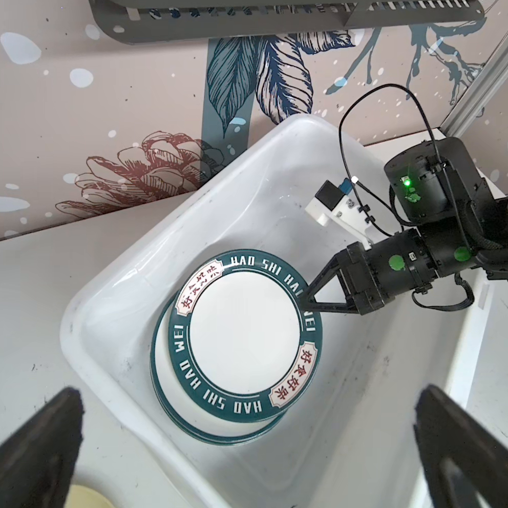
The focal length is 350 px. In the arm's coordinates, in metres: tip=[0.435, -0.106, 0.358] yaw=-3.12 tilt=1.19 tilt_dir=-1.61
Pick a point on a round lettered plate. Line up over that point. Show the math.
Round lettered plate: at (242, 331)
Spot straight below the gripper: (197, 480)
Offset right in the picture ≈ 0.049 m
Offset up in the picture ≈ 0.146 m
Picture right, in the arm's axes = (cos(yaw), sin(yaw)) = (cos(-3.12), sin(-3.12)) = (-1.000, -0.022)
Picture up, in the arm's axes = (-sin(yaw), cos(yaw)) = (0.022, -1.000)
Move = offset right × picture right + offset up × picture up = 0.049 × (-1.000, -0.022) + 0.146 × (0.022, -1.000) = (-0.046, -0.147) m
Goal = tip + move = (0.435, -0.106) + (-0.046, -0.147) = (0.389, -0.253) m
Distance to move = √((-0.046)² + (-0.147)²) = 0.154 m
Lined up before moving (within 0.02 m)? 0.154 ≥ 0.02, so no
